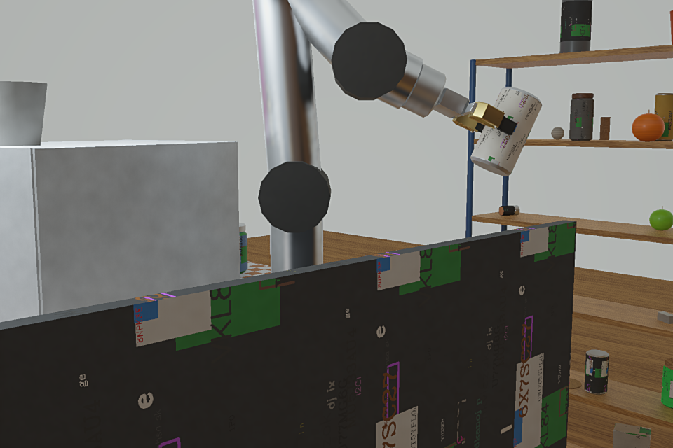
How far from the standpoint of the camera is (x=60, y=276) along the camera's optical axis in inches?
35.86

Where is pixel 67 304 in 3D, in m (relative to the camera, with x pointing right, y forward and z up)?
(-0.336, 0.924, -0.101)

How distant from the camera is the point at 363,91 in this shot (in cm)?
103.7

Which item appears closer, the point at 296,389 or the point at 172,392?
the point at 172,392

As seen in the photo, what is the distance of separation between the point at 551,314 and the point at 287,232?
1.311 feet

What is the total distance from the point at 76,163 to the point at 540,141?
5.299ft

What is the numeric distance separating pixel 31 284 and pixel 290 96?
0.439 meters

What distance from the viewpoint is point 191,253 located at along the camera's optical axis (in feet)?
3.747

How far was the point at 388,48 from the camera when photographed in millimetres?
1029

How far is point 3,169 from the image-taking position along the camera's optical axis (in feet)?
2.908

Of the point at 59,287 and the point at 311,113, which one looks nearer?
the point at 59,287

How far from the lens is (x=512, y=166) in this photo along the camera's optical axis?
1.105 m

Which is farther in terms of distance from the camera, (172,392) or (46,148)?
(46,148)

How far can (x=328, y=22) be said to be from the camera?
1049 millimetres

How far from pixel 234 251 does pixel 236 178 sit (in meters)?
0.123

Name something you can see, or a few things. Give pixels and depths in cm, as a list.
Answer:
- cup [22, 113]: 94.7 cm

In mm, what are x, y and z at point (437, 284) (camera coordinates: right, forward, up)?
(116, 850, -70)

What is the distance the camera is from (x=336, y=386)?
0.745 metres
